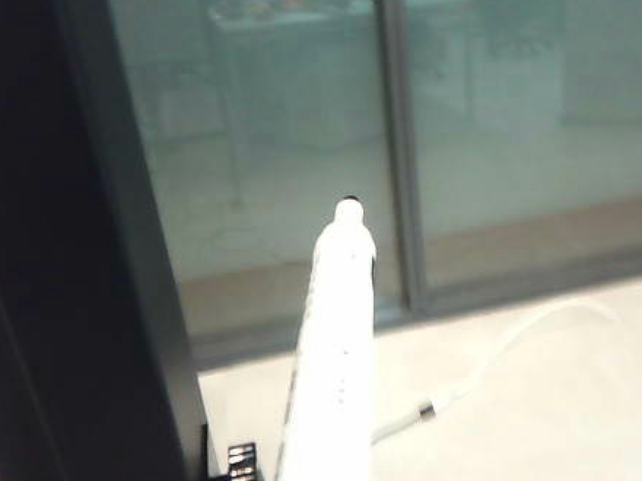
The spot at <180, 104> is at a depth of 1.48 m.
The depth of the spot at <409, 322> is 1.75 m.
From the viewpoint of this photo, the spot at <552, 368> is 1.55 m away.
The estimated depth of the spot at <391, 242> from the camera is 1.69 m.
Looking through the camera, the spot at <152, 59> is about 1.44 m away.
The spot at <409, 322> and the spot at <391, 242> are 0.23 m apart.
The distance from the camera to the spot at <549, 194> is 1.70 m.
